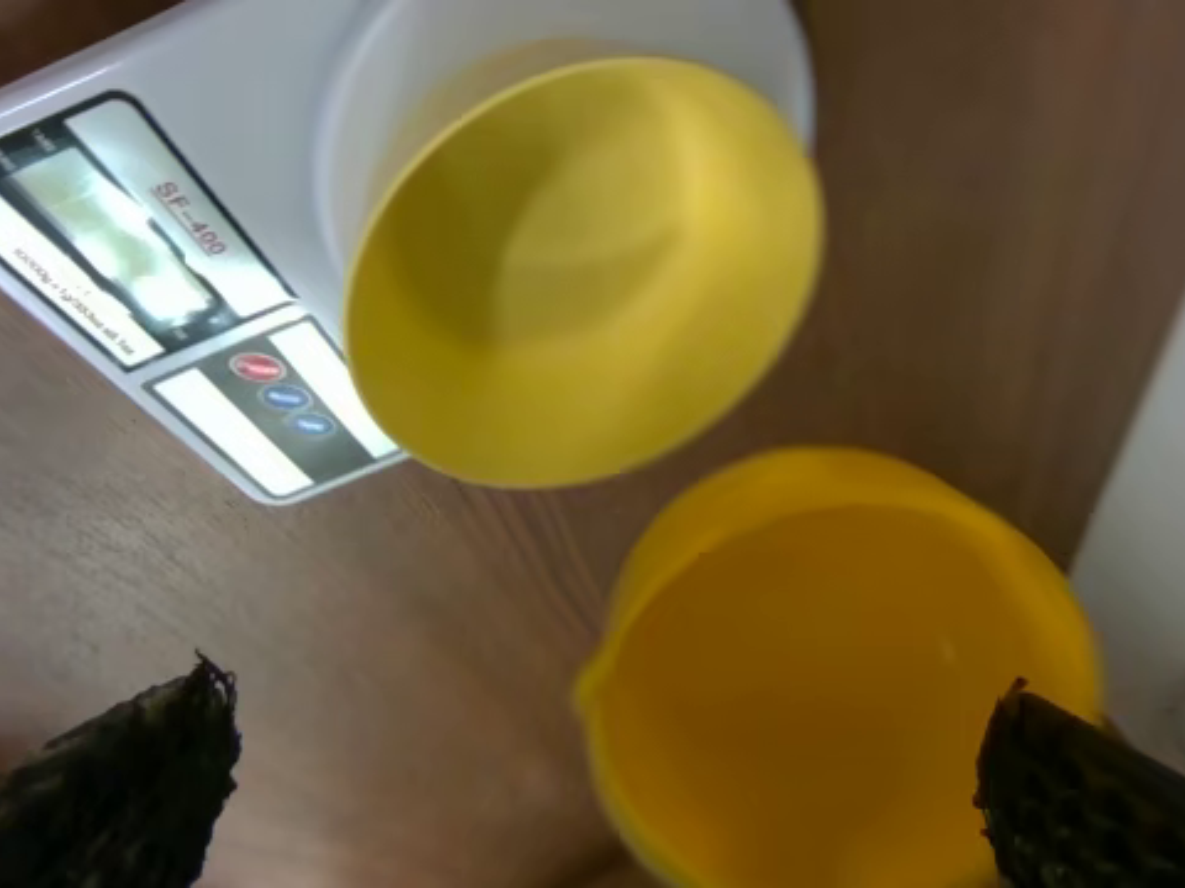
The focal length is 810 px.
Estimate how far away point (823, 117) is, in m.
0.283
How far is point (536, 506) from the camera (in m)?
0.372
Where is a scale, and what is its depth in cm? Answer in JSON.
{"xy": [151, 186], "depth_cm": 19.5}
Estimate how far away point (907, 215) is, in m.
0.335
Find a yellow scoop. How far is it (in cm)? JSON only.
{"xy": [583, 275], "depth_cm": 23.9}
